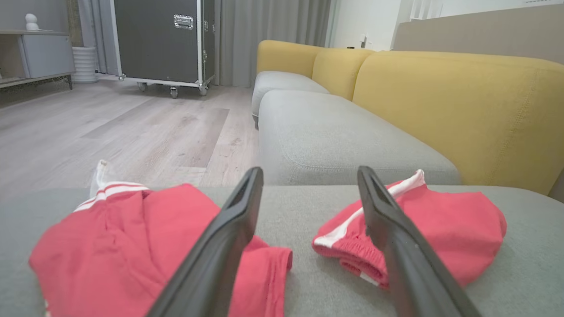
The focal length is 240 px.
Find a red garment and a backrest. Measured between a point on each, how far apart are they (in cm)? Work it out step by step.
Red garment: at (107, 257), depth ≈ 17.8 cm
Backrest: at (494, 109), depth ≈ 68.6 cm
Offset in the image plane ≈ 72.2 cm
Depth offset = 68.6 - 17.8 = 50.8 cm
Total distance = √(offset in the image plane² + depth offset²) = √(72.2² + 50.8²) = 88.3 cm
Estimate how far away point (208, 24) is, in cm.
243.6
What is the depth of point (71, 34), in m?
2.205
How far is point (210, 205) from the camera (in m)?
0.266
